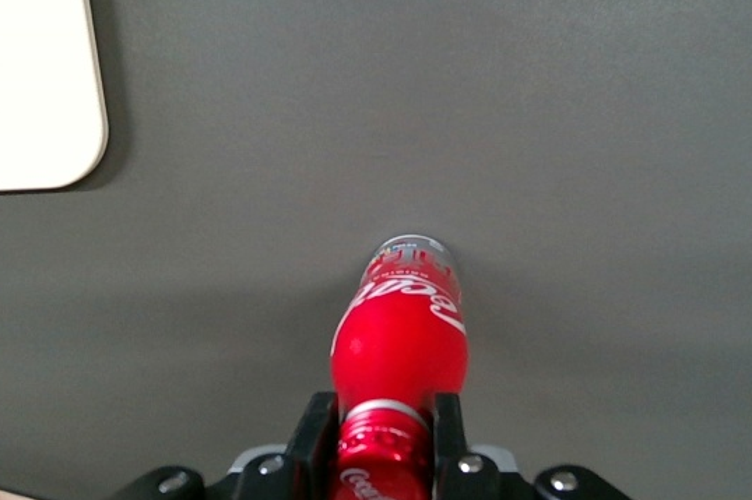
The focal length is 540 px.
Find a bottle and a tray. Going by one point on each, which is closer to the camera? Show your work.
Bottle: at (399, 342), depth: about 16.2 cm
Tray: at (21, 57), depth: about 27.7 cm
Comparison: 16.2 < 27.7
Closer to the camera: bottle
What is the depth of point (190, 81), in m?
0.282
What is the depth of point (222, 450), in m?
0.322
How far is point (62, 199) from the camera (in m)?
0.294
